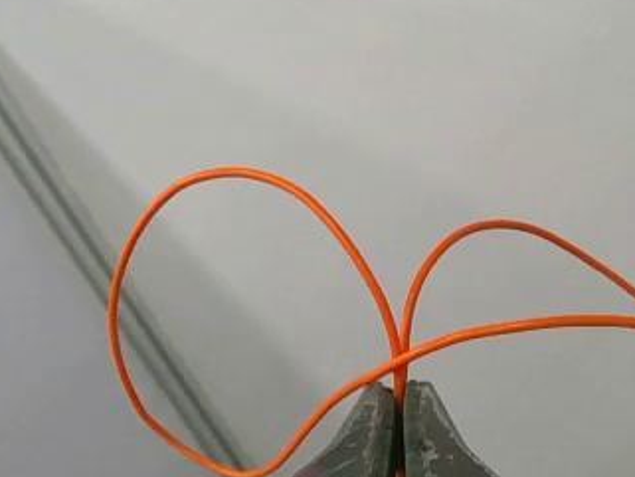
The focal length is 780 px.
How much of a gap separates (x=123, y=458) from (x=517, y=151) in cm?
60.9

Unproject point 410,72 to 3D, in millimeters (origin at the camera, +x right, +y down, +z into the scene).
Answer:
(63, -110, 520)

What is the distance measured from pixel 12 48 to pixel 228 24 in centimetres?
30.5

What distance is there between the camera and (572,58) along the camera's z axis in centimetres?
44.0

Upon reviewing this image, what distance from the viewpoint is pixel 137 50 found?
0.689 meters

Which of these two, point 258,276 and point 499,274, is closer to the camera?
point 499,274

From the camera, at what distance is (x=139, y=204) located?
816 mm

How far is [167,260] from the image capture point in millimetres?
841

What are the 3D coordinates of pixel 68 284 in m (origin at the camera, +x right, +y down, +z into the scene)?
(-0.266, 0.051, 0.876)

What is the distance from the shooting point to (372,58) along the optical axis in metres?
0.534

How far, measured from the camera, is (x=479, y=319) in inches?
23.47

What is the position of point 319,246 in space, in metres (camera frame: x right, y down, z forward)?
(0.003, 0.008, 0.673)

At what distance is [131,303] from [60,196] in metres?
0.138

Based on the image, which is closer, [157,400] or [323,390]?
[323,390]

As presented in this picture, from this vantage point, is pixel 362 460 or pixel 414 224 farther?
pixel 414 224

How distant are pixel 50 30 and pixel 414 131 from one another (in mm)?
390

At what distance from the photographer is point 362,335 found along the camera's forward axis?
2.297 ft

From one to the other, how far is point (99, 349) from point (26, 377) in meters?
0.083

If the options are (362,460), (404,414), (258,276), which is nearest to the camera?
(362,460)

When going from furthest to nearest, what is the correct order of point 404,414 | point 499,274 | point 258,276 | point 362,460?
point 258,276
point 499,274
point 404,414
point 362,460

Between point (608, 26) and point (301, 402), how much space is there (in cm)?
53.2

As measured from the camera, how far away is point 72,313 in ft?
2.871

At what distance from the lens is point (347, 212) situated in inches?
24.72
